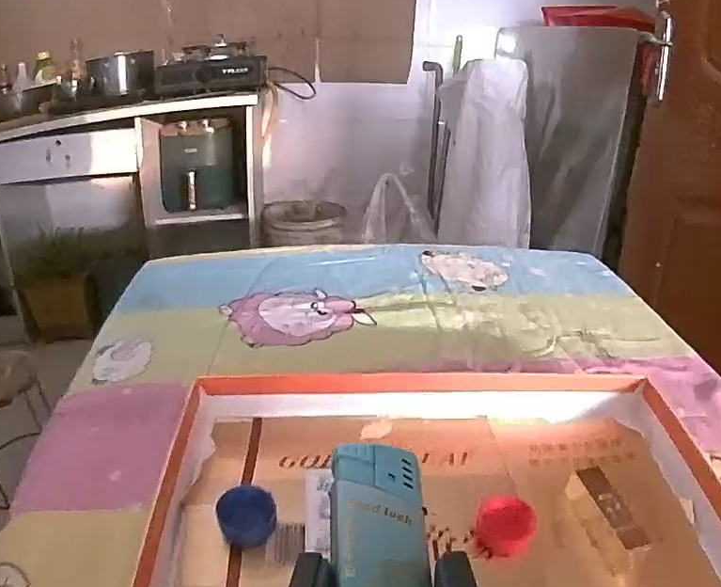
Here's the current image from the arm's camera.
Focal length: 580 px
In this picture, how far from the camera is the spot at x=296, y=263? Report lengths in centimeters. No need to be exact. About 61 cm.
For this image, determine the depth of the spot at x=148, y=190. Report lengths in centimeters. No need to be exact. About 166 cm.
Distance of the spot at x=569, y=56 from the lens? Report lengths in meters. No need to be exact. About 1.53 m.
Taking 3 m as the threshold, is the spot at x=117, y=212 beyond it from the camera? No.
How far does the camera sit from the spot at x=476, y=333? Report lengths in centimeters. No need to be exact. About 47 cm.
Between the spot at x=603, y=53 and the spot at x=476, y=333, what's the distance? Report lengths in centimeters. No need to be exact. About 115 cm.
